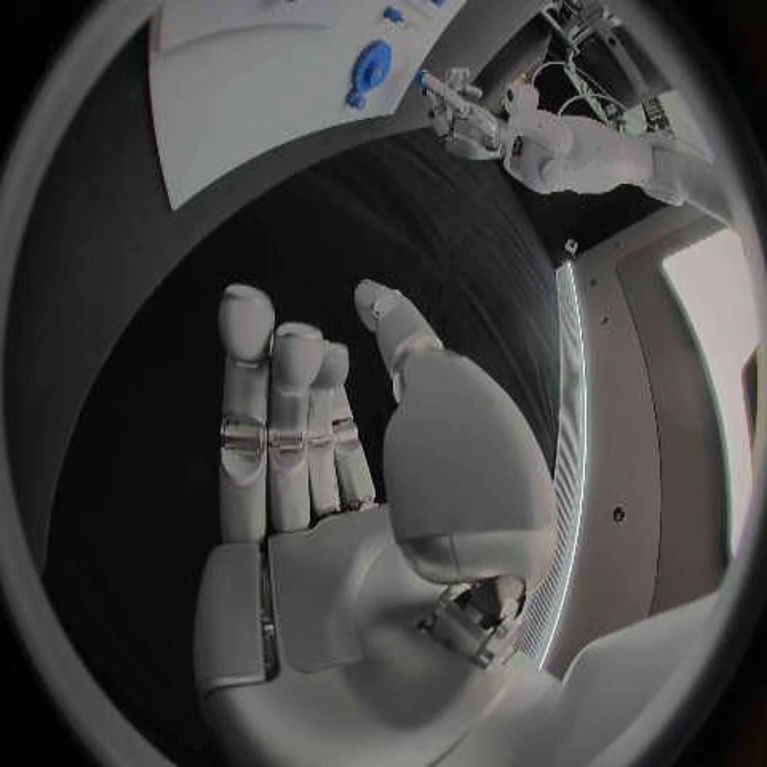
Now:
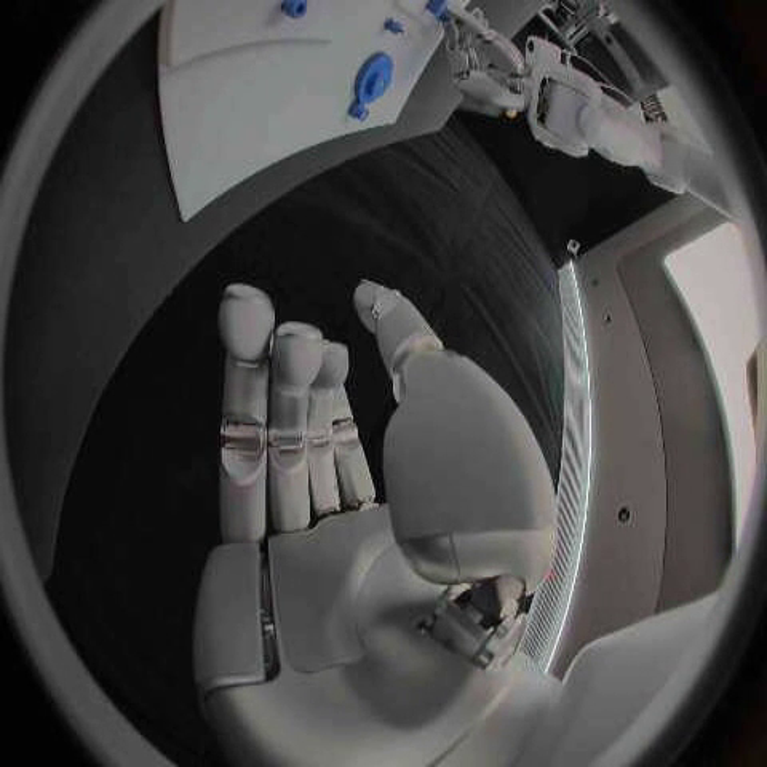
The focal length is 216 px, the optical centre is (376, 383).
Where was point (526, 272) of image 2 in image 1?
[524, 271]
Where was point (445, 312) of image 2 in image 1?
[442, 308]
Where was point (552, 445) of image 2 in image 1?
[548, 444]
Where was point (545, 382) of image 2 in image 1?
[542, 382]
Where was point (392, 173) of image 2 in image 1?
[391, 168]
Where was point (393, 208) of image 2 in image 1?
[392, 203]
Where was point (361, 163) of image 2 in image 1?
[360, 157]
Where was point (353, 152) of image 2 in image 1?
[352, 142]
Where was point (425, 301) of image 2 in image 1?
[423, 297]
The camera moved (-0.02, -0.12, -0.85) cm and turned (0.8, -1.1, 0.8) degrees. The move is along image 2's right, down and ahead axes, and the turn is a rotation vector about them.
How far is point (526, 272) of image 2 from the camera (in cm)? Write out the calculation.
In image 1: (524, 271)
Lens distortion: too large to triangulate
Depth ≈ 148.9 cm
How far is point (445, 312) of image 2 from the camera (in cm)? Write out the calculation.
In image 1: (442, 308)
Lens distortion: too large to triangulate
Depth ≈ 91.6 cm
